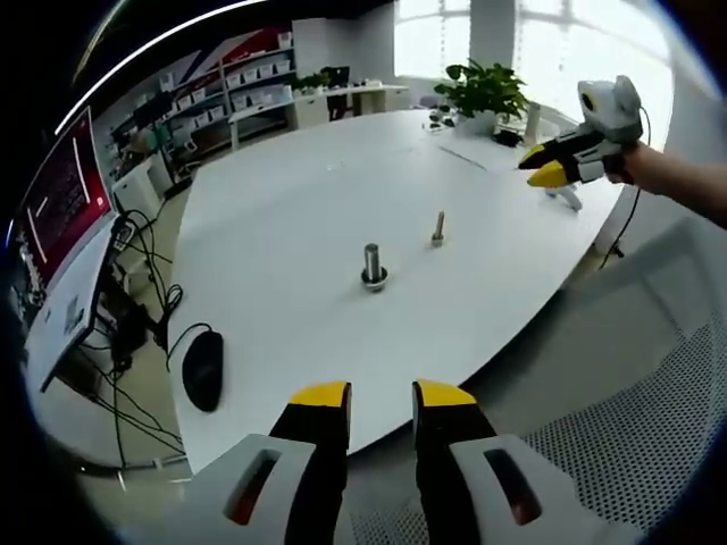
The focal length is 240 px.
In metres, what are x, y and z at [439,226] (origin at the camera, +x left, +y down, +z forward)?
(-0.095, -0.077, 0.361)

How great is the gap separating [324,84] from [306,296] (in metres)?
3.419

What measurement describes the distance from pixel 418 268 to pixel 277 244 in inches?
9.74

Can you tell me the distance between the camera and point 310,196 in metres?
0.502

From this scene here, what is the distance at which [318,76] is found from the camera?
2314 millimetres

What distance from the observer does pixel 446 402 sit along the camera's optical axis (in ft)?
0.282

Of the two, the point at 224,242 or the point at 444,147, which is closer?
the point at 224,242

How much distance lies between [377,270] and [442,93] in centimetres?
92.2

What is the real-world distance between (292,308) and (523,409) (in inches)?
12.73

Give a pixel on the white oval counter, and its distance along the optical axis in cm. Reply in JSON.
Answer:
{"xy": [295, 215], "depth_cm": 45.8}

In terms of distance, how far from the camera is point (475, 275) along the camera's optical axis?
341mm

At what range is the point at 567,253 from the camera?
370 millimetres

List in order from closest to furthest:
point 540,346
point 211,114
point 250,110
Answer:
point 540,346 < point 250,110 < point 211,114

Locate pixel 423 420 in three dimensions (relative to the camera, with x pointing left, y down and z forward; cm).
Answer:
(-1.7, 5.3, 7.6)

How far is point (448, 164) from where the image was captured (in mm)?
610

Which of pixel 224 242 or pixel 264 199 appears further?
pixel 264 199

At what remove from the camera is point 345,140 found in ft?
2.543

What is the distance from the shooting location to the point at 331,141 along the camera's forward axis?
780mm
